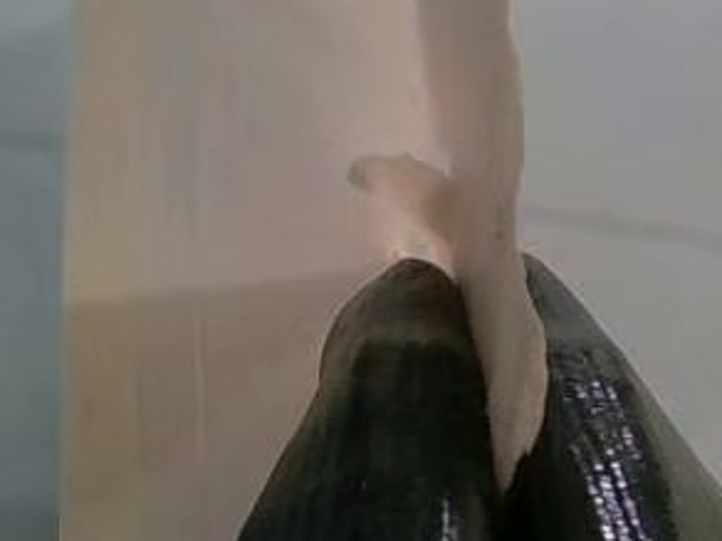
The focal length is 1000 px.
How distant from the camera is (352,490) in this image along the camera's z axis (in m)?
0.06

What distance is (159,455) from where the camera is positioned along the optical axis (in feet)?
0.35

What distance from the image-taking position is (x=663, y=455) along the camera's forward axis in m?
0.07

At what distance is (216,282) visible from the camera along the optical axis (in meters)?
0.12

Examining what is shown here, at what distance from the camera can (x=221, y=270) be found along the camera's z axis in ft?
0.40

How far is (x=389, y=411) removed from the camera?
0.213 feet

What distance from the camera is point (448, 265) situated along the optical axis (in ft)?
0.29

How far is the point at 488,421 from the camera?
0.07 metres

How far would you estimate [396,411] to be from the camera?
2.55 inches
